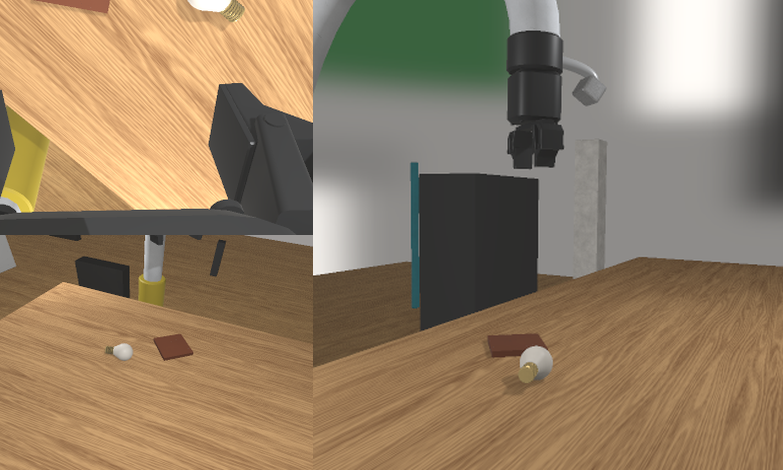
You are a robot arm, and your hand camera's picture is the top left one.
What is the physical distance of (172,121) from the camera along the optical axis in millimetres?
406

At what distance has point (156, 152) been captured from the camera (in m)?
0.432

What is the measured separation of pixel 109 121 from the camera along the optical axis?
39.7 cm

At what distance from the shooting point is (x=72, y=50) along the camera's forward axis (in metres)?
0.338

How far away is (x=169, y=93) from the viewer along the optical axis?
15.04 inches

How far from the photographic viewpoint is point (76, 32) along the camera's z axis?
328 mm

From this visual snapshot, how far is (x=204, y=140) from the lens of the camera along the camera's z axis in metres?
0.427
